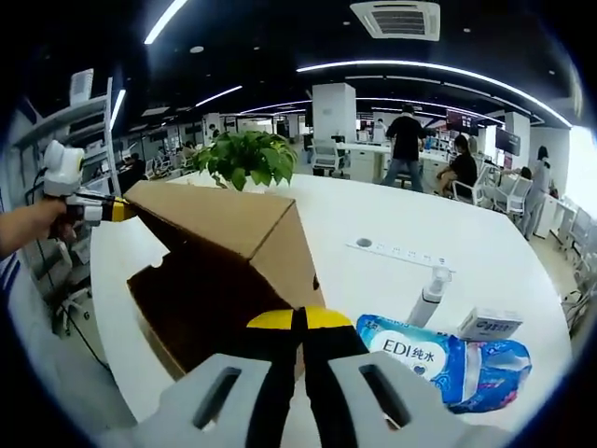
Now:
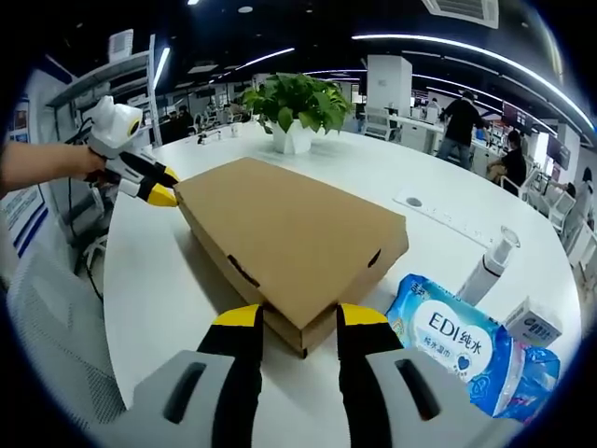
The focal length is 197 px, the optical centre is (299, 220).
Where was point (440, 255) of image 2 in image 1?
[392, 287]
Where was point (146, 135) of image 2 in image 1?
[106, 186]
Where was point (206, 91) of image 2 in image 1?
[159, 134]
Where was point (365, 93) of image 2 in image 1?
[311, 124]
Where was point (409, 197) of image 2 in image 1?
[359, 238]
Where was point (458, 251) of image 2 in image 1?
[408, 279]
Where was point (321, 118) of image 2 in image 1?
[271, 172]
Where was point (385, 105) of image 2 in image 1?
[332, 134]
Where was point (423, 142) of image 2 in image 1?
[372, 164]
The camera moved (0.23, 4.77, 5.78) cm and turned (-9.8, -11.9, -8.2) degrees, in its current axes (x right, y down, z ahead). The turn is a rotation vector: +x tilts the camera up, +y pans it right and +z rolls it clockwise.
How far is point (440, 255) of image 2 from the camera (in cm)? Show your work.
Same point in image 1: (392, 287)
Lens distortion: too large to triangulate
Depth ≈ 25.2 cm
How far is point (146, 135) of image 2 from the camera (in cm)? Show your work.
Same point in image 1: (106, 186)
Lens distortion: too large to triangulate
Depth ≈ 152.1 cm
